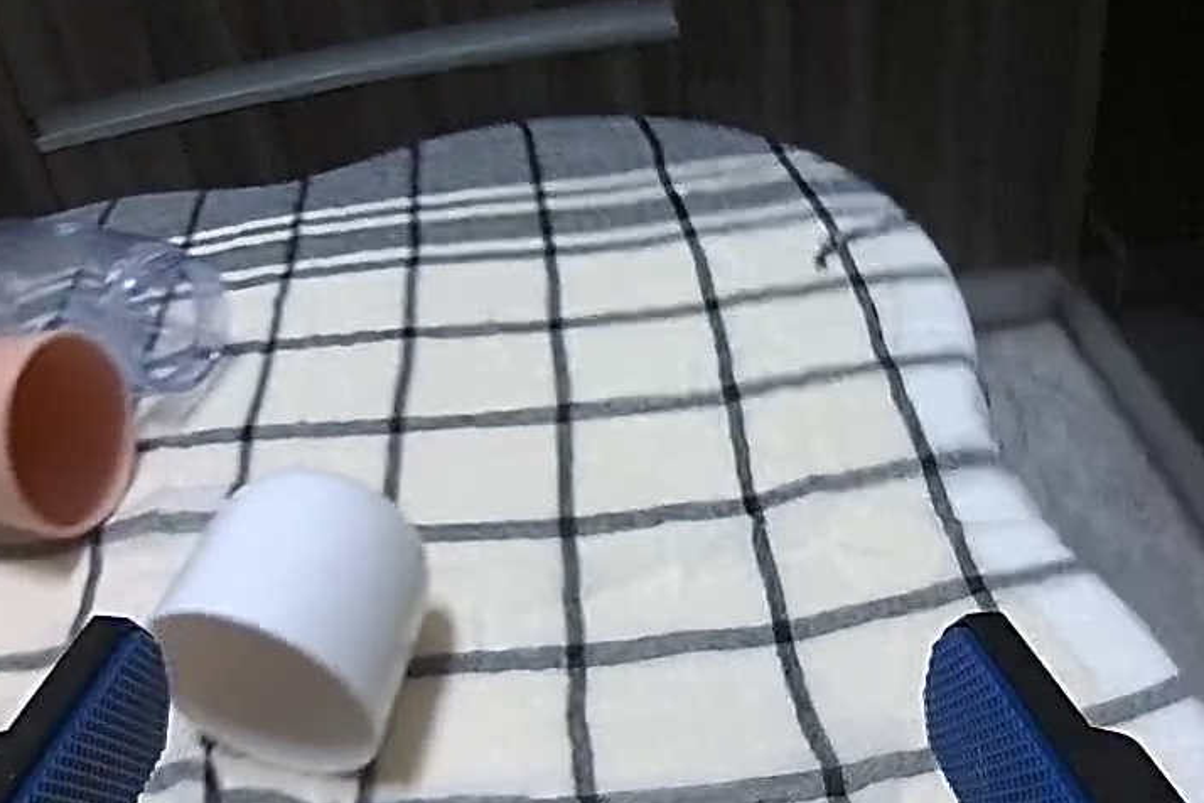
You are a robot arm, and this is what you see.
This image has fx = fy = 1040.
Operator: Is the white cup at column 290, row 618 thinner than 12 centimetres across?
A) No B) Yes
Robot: B
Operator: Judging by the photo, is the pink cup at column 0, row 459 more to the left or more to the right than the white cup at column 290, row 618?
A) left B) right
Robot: A
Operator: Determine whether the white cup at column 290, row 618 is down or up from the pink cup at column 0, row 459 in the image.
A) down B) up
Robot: A
